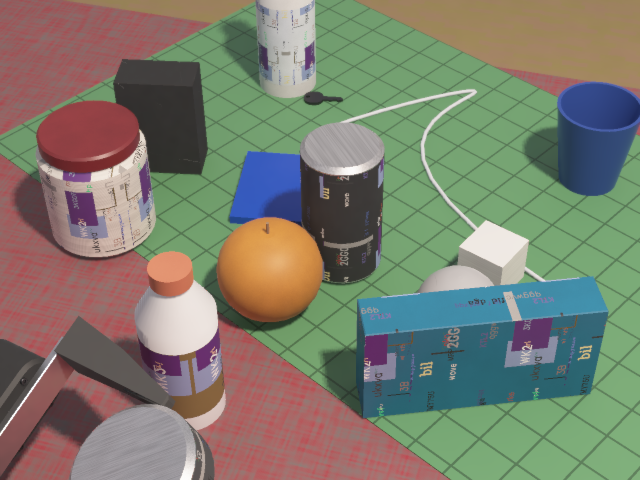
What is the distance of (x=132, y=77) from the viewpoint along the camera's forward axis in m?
1.005

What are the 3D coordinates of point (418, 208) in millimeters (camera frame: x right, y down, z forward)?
(87, -28, 1023)

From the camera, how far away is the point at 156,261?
0.773m

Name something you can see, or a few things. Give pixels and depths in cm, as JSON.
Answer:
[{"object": "cup", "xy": [592, 148], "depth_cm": 98.8}]

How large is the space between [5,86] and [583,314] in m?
0.660

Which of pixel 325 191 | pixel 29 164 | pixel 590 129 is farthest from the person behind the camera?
pixel 29 164

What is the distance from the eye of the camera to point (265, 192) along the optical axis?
3.376 feet

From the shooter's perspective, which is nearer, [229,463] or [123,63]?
[229,463]

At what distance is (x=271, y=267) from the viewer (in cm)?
86.9

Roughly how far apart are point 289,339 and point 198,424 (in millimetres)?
109

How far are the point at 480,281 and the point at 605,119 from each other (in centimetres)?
26.4

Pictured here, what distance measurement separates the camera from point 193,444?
0.679 m

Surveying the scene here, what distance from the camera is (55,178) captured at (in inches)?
36.30

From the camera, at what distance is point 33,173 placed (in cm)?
106.5

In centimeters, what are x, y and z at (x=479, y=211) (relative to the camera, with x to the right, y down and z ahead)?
(14.1, -2.5, 101.9)

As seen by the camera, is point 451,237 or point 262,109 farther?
point 262,109

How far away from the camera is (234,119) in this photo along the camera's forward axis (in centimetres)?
112.5

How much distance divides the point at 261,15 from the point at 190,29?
17.3 cm
